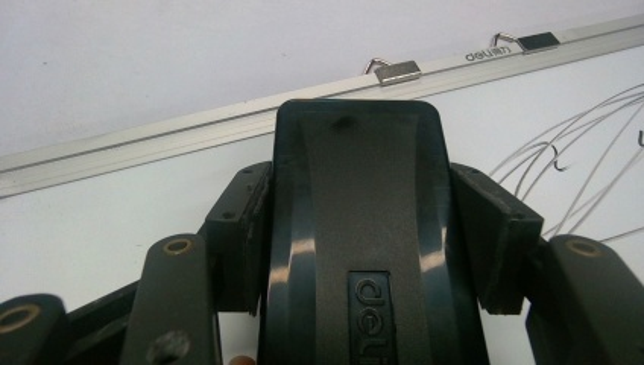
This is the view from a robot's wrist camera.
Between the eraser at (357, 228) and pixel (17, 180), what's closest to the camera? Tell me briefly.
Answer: The eraser at (357, 228), it seems.
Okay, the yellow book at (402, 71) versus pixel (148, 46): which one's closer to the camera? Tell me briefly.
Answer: The camera can't see the yellow book from here.
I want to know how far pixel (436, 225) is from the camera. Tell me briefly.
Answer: Depth: 79 mm.
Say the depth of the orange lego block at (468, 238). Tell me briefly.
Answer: There isn't an orange lego block in this view.
